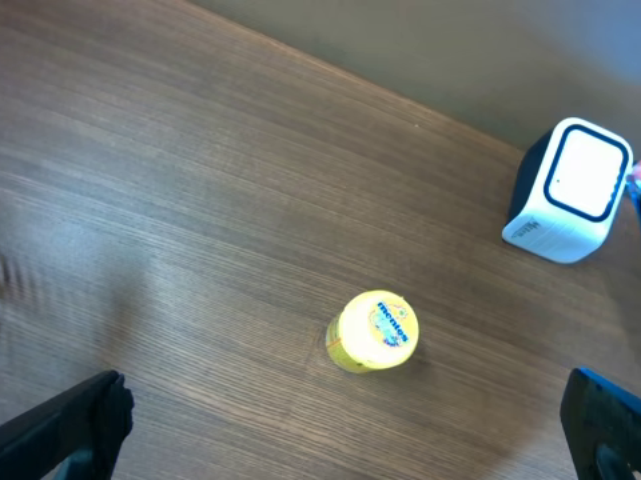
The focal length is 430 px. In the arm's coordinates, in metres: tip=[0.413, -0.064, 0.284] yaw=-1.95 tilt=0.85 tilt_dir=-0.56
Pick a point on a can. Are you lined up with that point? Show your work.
Can: at (374, 331)
Where the gripper would land if it went straight down: (272, 405)
Gap right in the image ≈ 0.062 m
Gap up in the image ≈ 0.048 m
Image right, in the arm's axes = (cos(yaw), sin(yaw)) = (cos(-1.95), sin(-1.95)) = (-0.370, -0.929)
Image up, in the arm's axes = (-sin(yaw), cos(yaw)) = (0.929, -0.370)
Move = gap right × image right + gap up × image up = 0.062 × (-0.370, -0.929) + 0.048 × (0.929, -0.370) = (0.022, -0.075) m
Target = tip + move = (0.413, -0.064) + (0.022, -0.075) = (0.435, -0.139) m
Distance to move = √(0.022² + (-0.075)²) = 0.078 m
Lined up (within 0.02 m)? 0.078 ≥ 0.02, so no
